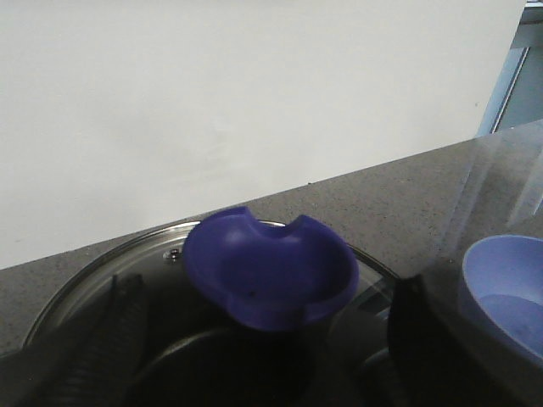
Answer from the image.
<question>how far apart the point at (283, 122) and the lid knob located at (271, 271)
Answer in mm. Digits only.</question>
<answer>342</answer>
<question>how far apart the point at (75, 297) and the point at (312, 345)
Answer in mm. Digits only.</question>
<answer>105</answer>
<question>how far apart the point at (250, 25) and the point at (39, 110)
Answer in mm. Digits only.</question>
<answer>197</answer>
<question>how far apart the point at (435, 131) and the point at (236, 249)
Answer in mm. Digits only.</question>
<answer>570</answer>
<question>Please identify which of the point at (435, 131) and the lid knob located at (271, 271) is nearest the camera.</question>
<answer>lid knob located at (271, 271)</answer>
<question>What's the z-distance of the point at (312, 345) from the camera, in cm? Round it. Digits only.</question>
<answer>18</answer>
